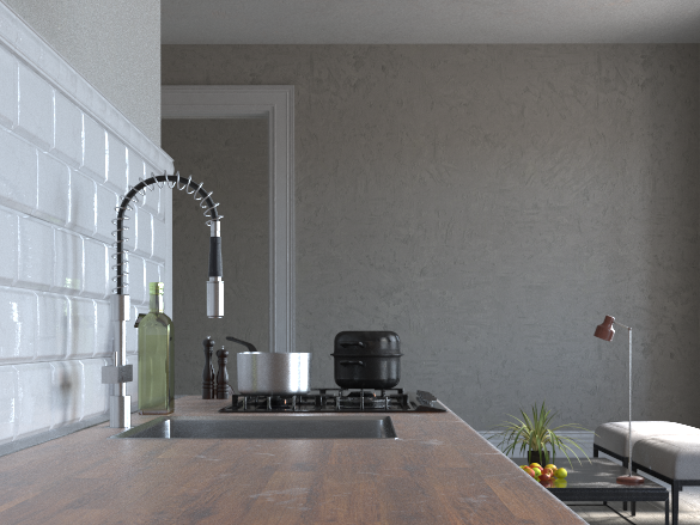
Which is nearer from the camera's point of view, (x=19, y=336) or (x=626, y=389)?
(x=19, y=336)

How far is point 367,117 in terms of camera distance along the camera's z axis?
8.34 m

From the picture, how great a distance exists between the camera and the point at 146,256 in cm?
265

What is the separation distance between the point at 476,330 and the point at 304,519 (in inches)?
290

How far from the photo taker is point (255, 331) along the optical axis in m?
10.6

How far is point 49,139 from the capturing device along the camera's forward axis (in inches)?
71.8

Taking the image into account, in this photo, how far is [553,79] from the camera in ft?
27.4

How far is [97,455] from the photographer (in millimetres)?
1456

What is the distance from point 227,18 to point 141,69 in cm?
509

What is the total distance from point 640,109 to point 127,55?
6.37 metres

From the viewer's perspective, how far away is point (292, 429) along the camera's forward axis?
2.14m

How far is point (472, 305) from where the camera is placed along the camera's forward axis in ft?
27.0

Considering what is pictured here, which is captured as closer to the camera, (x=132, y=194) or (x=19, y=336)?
(x=19, y=336)

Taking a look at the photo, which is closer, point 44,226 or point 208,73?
point 44,226

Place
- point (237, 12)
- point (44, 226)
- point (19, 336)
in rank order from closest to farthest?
point (19, 336), point (44, 226), point (237, 12)

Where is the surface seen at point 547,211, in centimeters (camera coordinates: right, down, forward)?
(153, -40, 827)

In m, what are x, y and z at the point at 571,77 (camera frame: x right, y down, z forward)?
(1.72, -1.43, 8.34)

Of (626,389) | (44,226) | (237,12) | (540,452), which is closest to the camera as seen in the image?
(44,226)

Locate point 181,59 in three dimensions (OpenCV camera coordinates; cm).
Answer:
(-131, -157, 839)

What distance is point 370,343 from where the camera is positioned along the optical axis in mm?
2631

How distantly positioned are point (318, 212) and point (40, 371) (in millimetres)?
6581

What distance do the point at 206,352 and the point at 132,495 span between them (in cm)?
172

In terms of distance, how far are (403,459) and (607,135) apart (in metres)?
7.29
